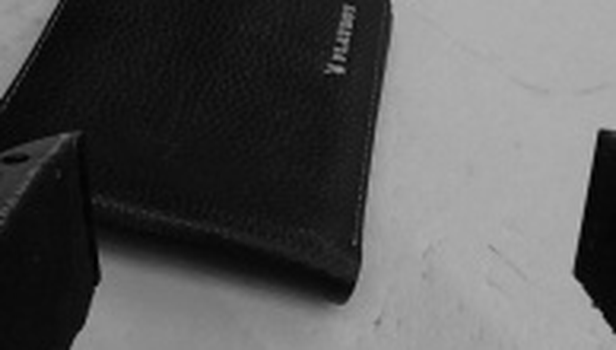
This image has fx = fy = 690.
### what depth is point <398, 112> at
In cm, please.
21.6 cm.

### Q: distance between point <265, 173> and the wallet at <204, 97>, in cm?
2.9 cm.

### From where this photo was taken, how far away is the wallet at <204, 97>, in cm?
18.6 cm.

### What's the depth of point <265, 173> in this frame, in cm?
17.3 cm.

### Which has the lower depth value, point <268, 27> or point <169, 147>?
Point <169, 147>.

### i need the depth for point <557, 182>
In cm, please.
21.2 cm.

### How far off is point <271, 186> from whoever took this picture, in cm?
17.1 cm.

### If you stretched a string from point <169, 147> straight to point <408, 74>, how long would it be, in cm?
9.1 cm.

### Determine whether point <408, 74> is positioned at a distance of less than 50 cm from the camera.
Yes.

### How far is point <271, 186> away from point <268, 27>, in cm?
5.9 cm.

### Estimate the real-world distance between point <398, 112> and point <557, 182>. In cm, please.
5.2 cm.

